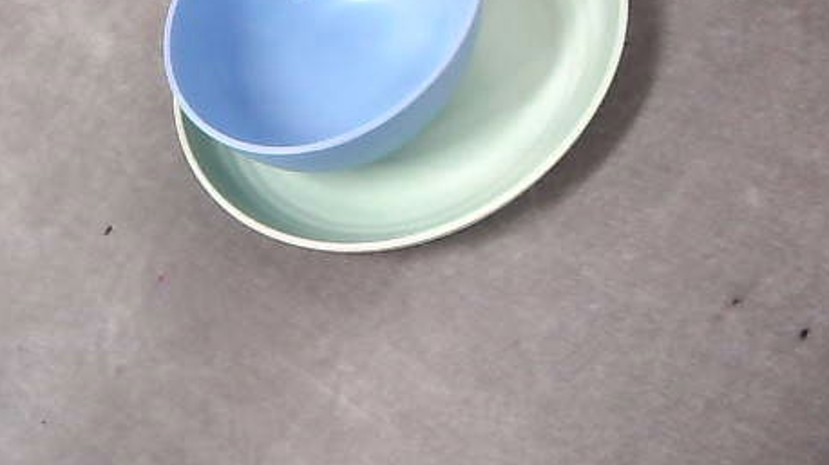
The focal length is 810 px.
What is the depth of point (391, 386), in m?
0.331
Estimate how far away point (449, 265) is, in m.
0.338
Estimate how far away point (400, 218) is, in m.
0.345
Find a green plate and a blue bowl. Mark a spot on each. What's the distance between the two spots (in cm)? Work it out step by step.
Green plate: at (549, 46), depth ≈ 34.5 cm
Blue bowl: at (324, 20), depth ≈ 38.2 cm
Difference in the image plane ≈ 9.7 cm
Depth difference = 38.2 − 34.5 = 3.7 cm
Total distance = √(difference in the image plane² + depth difference²) = √(9.7² + 3.7²) = 10.4 cm
